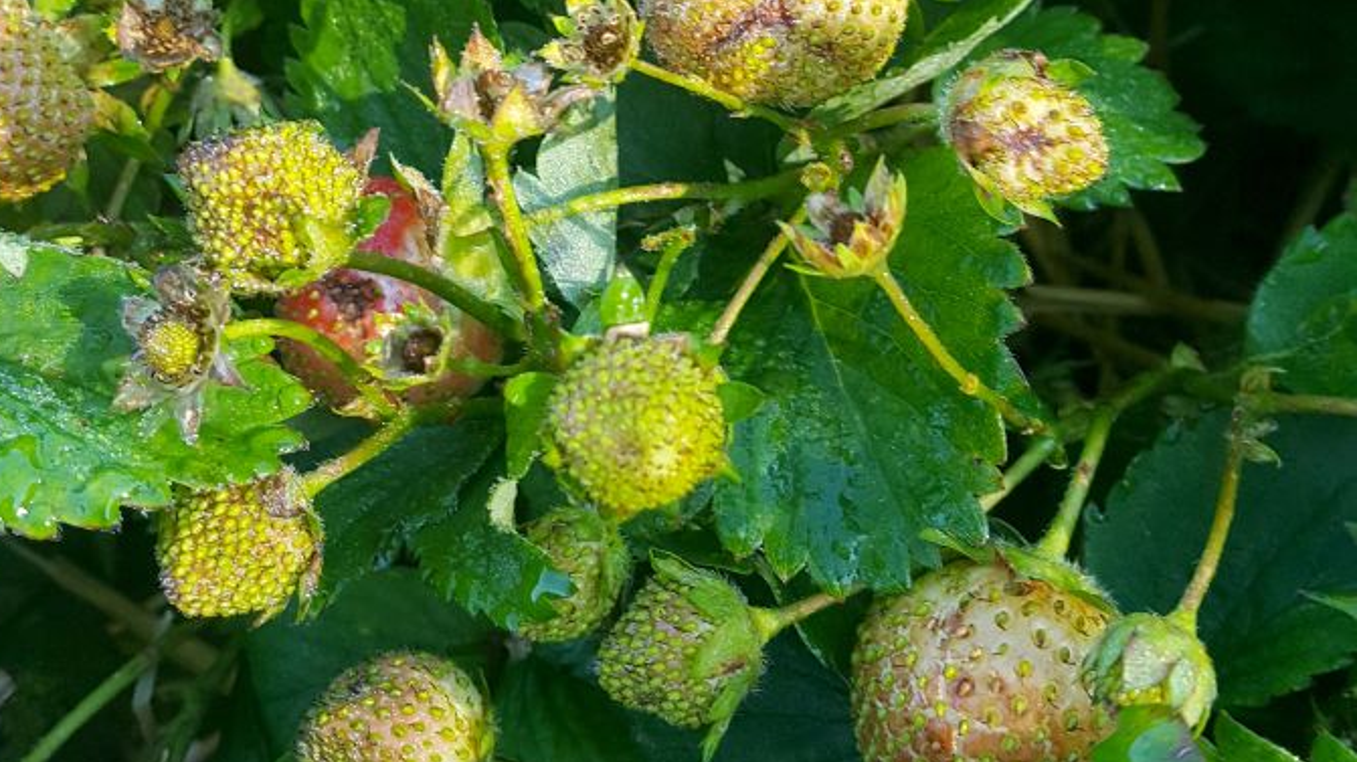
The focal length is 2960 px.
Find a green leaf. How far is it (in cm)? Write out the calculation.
Location: (874, 399)
Endpoints: (795, 575), (969, 178)
Span in the image = √((969 − 795)² + (575 − 178)²) = 433 px
True span ≈ 4.0 cm
Depth = focal length × true span ÷ span in the image = 2960 × 4.0 ÷ 433 = 27.3 cm
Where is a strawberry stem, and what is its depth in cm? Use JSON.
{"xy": [53, 744], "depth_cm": 30.0}
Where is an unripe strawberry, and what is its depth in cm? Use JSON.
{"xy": [973, 704], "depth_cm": 26.6}
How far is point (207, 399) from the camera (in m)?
0.27
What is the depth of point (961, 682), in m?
0.27
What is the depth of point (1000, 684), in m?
0.27
